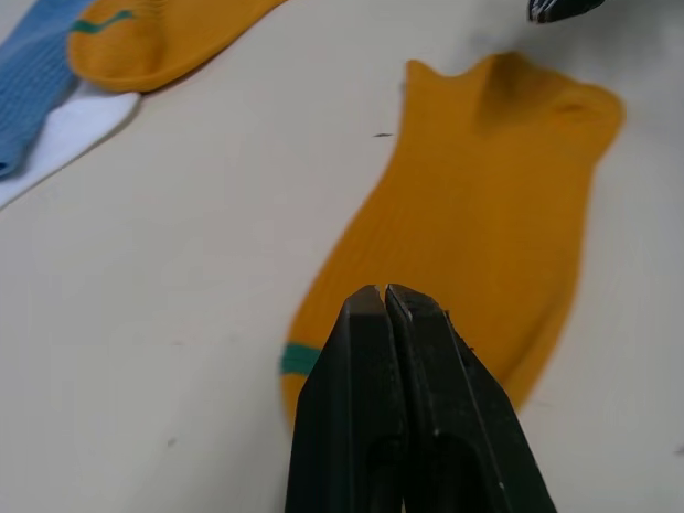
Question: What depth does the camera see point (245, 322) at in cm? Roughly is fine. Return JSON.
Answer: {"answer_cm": 14}

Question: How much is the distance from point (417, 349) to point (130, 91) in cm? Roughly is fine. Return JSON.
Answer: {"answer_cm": 22}

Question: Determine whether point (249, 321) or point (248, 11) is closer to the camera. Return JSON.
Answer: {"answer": "point (249, 321)"}

